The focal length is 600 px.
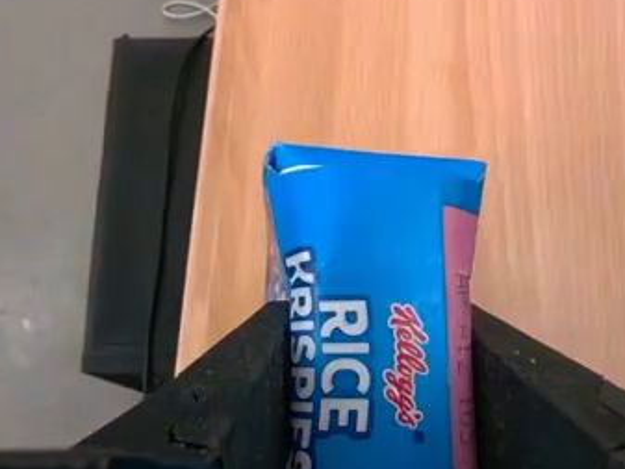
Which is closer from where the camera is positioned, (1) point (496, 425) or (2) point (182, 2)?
(1) point (496, 425)

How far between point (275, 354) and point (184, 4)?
1408 millimetres

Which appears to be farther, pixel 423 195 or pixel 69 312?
pixel 69 312

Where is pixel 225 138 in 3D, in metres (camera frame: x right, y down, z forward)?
(-0.037, -0.041, 0.256)

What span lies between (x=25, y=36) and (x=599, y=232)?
56.74 inches

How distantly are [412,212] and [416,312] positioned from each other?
0.016 metres

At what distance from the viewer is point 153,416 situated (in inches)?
2.57

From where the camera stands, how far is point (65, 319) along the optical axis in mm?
1223

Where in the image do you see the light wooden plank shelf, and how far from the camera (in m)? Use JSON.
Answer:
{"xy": [460, 69], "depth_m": 0.257}

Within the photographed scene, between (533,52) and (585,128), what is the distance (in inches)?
1.58

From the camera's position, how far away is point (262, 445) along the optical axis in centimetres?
7.8

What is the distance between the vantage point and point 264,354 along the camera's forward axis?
8.3 centimetres

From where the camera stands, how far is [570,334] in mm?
232

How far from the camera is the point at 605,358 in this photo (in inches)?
9.04

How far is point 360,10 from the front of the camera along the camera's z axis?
265 mm

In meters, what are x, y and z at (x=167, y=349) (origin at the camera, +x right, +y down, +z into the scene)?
(-0.176, 0.140, 0.735)

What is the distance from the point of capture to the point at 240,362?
0.263 feet
